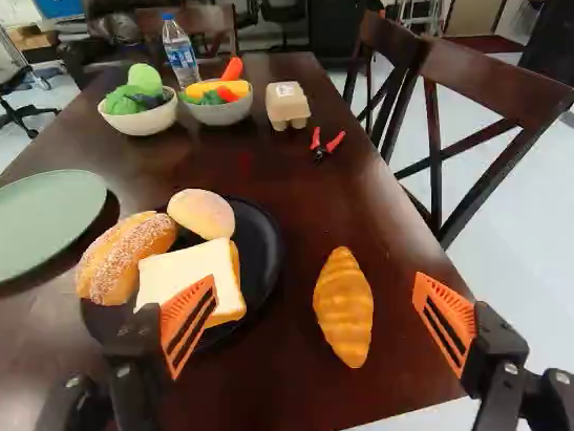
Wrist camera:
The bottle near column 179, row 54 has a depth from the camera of 674 mm.
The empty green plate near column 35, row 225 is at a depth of 444 mm.
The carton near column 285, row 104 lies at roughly 582 mm from the camera.
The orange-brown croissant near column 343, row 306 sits 259 mm from the camera.
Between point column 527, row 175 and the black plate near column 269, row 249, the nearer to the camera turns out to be the black plate near column 269, row 249.
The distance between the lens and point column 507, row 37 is 3976 mm.
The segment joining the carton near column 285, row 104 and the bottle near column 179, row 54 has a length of 316 mm.
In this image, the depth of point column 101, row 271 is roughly 310 mm.
